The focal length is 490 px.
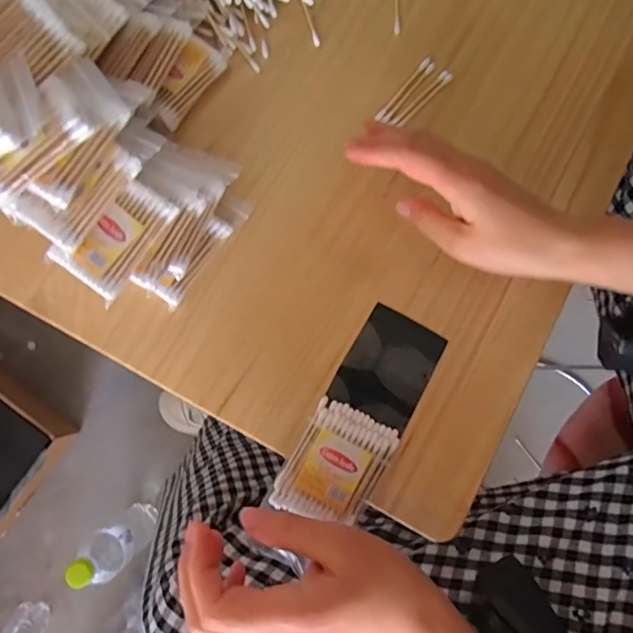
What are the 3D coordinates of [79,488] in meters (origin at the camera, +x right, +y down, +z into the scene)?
(-0.401, 0.290, 0.852)

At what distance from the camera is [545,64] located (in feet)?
1.285

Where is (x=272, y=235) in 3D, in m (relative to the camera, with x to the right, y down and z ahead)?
(-0.033, -0.062, 0.368)

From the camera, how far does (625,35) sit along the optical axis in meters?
0.389

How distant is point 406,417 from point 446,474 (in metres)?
0.050

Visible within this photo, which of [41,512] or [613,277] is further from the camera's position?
[41,512]

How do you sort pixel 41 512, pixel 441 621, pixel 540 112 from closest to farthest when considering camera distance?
pixel 441 621, pixel 540 112, pixel 41 512

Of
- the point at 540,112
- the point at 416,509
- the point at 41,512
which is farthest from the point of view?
the point at 41,512

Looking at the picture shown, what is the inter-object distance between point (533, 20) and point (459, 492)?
393 millimetres

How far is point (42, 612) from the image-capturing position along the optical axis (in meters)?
0.819

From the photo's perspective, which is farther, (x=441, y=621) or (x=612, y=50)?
(x=612, y=50)

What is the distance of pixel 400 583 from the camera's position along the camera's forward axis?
0.274 m

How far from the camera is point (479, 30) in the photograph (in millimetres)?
401

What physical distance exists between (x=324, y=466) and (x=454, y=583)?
0.393 ft

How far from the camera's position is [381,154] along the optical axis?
12.16 inches

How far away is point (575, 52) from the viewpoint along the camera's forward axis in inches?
15.39

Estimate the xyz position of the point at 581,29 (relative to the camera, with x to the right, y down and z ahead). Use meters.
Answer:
(0.225, -0.243, 0.395)

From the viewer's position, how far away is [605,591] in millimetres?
325

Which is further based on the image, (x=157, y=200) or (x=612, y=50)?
(x=612, y=50)

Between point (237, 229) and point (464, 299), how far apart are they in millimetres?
179

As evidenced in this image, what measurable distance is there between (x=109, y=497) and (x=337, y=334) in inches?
27.04

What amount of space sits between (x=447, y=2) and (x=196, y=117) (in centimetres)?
23.5

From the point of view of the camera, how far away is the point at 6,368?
0.859 meters
